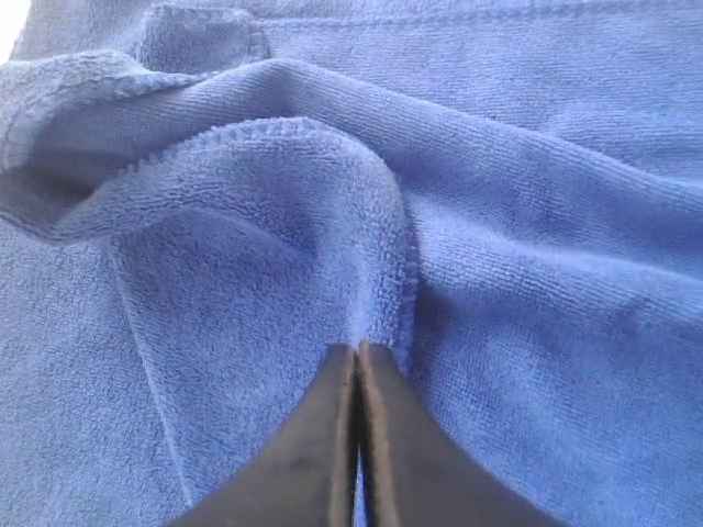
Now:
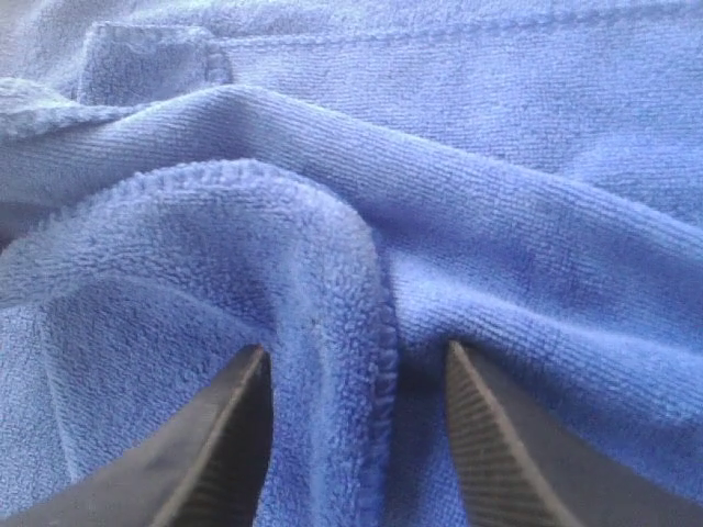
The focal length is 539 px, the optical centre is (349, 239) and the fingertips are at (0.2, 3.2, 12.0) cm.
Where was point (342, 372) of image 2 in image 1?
[378, 277]
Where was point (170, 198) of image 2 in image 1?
[242, 146]
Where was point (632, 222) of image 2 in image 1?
[591, 165]
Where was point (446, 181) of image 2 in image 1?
[453, 136]
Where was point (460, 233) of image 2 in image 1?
[462, 177]
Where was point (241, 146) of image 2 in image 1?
[286, 109]
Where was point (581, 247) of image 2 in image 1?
[554, 185]
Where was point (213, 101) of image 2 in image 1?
[266, 71]
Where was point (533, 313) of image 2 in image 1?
[517, 239]
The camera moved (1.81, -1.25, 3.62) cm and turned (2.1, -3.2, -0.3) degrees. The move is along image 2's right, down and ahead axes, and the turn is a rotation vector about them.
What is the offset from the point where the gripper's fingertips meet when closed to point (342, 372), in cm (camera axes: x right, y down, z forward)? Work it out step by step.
In image 1: (378, 277)
Lens distortion: small
Corrected for the turn = (378, 277) rotated by (-2.1, 3.2, 0.3) degrees = (408, 297)
Shift in y = 297 − 372 = -75 px
Pixels from centre = 297 − 239 = 58 px
Depth = (focal length × move down − pixels from centre × move ahead) / shift = (539 × (-1.25) − 58 × 3.62) / (-75) = (-673.75 − 209.96) / (-75) = -883.71 / (-75) = 11.8 cm
Right of the camera = (x − centre x) × depth / focal length = (342 − 349) × 11.8 / 539 = -0.2 cm
Down from the camera = (y − centre y) × depth / focal length = (372 − 239) × 11.8 / 539 = 2.9 cm
From the fingertips = (right, down, depth) − fingertips = (-0.2, 2.9, 11.8) − (0.2, 3.2, 12.0) = (-0.4, -0.3, -0.2) cm
Between the fingers? yes
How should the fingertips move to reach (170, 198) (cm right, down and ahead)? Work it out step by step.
In image 1: (242, 146)
Lens distortion: small
Corrected for the turn = (242, 146) rotated by (-2.1, 3.2, 0.3) degrees = (274, 167)
Shift in x = 274 − 170 = 104 px
Pixels from centre = 274 − 349 = -75 px
Depth = (focal length × move right − pixels from centre × move ahead) / shift = (539 × 1.81 − (-75) × 3.62) / 104 = (975.59 − (-271.5)) / 104 = 1247.09 / 104 = 12.0 cm
Right of the camera = (x − centre x) × depth / focal length = (170 − 349) × 12.0 / 539 = -4.0 cm
Down from the camera = (y − centre y) × depth / focal length = (198 − 239) × 12.0 / 539 = -0.9 cm
From the fingertips = (right, down, depth) − fingertips = (-4.0, -0.9, 12.0) − (0.2, 3.2, 12.0) = (-4.2, -4.1, 0.0) cm
Between the fingers? no
